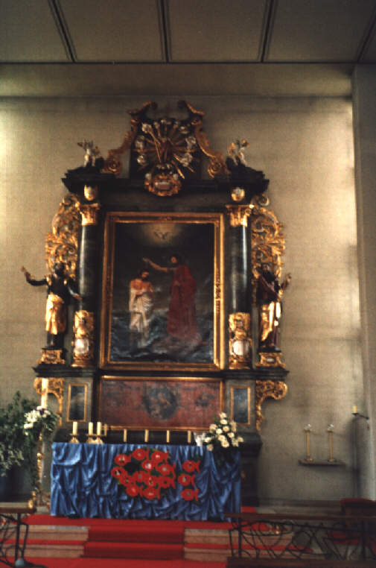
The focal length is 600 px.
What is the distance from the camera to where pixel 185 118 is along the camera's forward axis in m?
11.5

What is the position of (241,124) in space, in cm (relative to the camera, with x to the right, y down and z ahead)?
(102, -301, 1145)

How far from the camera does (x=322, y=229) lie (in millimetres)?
10977

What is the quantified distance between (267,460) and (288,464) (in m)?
0.35

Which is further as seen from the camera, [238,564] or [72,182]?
[72,182]

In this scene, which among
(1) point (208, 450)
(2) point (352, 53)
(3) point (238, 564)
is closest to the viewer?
(3) point (238, 564)

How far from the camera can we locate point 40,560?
7039 millimetres

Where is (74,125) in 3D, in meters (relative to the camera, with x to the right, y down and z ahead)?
(-2.17, -3.02, 11.53)

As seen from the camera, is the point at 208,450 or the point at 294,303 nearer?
the point at 208,450

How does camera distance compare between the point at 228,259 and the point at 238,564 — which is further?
the point at 228,259

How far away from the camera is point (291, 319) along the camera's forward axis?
34.9 ft

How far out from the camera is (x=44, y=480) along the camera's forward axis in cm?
989

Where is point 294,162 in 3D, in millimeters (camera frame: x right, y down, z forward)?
(1983, -2254, 11266)

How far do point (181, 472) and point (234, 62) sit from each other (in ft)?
22.9

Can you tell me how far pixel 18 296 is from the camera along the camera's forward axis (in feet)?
35.6

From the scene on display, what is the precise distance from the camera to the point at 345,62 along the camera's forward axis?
10.6 meters

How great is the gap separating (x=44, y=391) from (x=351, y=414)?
5105 mm

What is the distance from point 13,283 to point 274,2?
6.43m

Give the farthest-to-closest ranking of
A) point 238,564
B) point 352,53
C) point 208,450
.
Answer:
point 352,53
point 208,450
point 238,564

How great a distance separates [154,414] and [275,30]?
6.68 metres

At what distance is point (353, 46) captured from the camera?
33.7 ft

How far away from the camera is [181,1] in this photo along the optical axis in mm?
9398

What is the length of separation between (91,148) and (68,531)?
21.2ft
